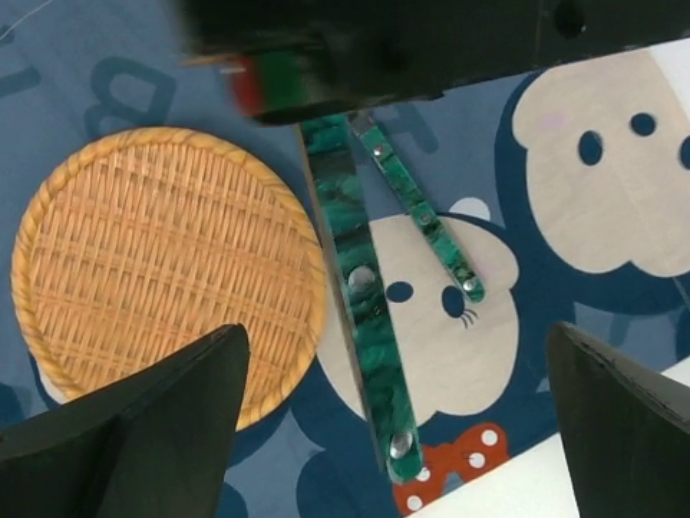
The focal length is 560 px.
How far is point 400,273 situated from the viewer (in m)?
0.325

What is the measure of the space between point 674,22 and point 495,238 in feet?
0.856

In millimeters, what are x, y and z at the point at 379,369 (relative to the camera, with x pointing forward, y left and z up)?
(141, -9, -28)

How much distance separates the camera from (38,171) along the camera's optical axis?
340 millimetres

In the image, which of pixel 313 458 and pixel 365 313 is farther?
pixel 313 458

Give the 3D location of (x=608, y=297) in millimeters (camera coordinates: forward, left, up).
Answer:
(314, -154, -23)

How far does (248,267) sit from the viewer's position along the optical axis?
32.6 cm

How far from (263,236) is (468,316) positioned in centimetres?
12.7

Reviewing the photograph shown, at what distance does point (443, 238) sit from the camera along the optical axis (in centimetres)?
31.5

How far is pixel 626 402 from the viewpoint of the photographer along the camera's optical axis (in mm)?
93

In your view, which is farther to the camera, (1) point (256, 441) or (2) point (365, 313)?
(1) point (256, 441)

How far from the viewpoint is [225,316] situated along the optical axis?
1.096ft

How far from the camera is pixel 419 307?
12.87 inches

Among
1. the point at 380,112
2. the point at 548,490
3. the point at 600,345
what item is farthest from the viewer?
the point at 548,490

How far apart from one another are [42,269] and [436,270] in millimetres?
225

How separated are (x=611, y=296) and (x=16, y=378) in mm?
363

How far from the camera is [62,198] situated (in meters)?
0.325

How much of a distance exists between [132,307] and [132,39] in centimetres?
15.3

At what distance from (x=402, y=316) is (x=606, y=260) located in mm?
122

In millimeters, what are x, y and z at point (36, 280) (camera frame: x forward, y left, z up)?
(332, 175, -12)

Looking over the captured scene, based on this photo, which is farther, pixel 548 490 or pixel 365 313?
pixel 548 490

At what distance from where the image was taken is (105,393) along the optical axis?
10.0cm

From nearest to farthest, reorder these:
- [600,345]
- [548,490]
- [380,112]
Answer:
[600,345]
[380,112]
[548,490]
